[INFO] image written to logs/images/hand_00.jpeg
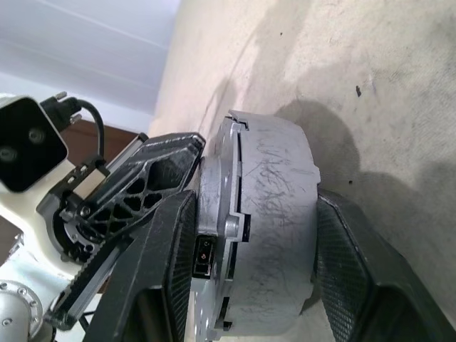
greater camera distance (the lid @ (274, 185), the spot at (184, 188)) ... The spot at (184, 188).
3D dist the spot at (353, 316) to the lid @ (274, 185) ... 3.9 cm.
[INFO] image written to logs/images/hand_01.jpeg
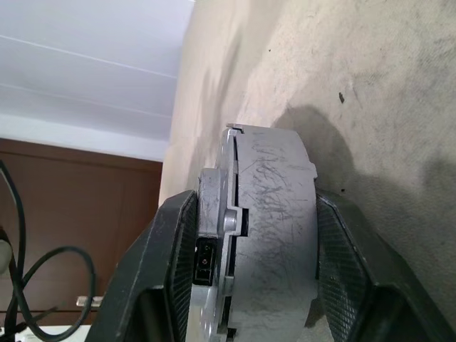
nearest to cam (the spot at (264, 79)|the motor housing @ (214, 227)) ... The motor housing @ (214, 227).
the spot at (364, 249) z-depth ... 6.3 cm.
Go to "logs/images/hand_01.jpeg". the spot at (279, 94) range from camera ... 15.8 cm.
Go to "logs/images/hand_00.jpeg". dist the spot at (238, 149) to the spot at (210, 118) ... 19.2 cm.
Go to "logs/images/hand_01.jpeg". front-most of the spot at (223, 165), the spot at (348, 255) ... The spot at (348, 255).
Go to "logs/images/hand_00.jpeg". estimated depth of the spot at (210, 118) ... 27.9 cm.
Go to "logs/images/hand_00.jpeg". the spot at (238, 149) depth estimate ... 9.2 cm.
